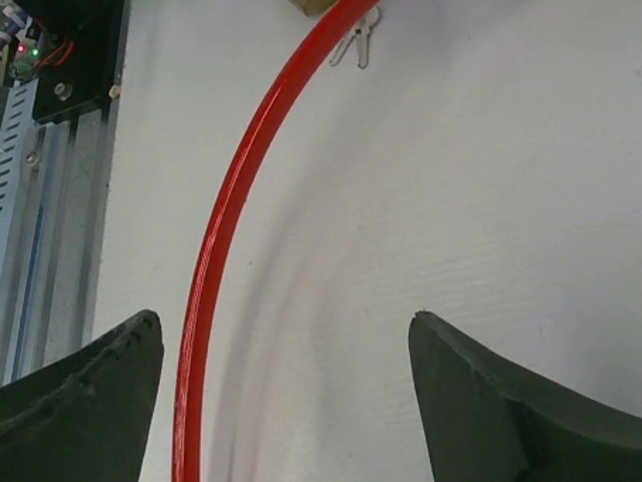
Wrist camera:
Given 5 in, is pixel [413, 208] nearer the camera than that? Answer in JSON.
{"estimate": false}
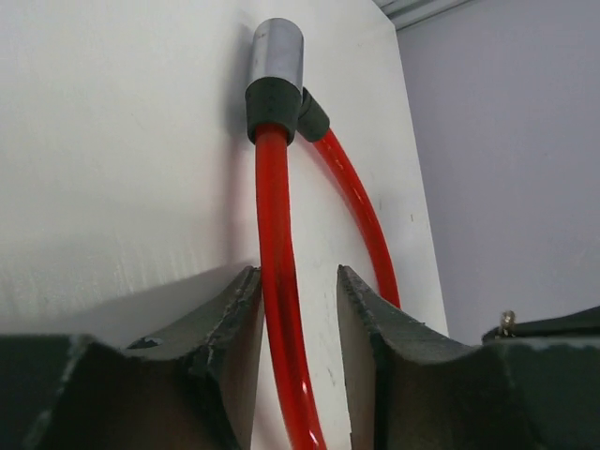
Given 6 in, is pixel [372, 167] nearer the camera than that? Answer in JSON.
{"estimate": false}
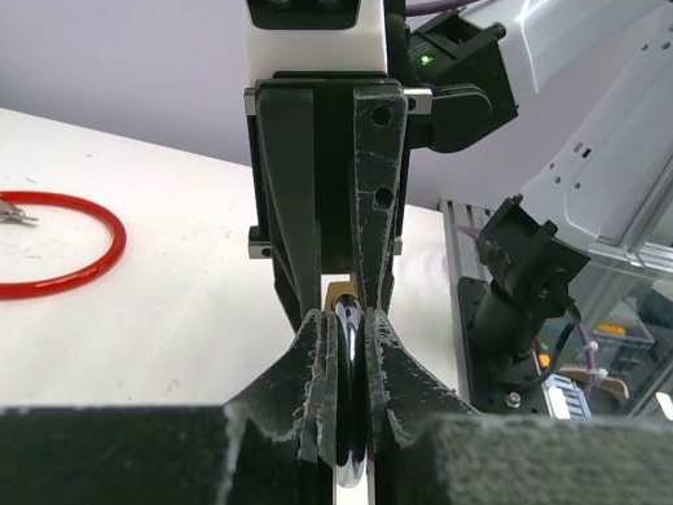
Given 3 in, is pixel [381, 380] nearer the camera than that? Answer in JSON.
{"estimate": false}
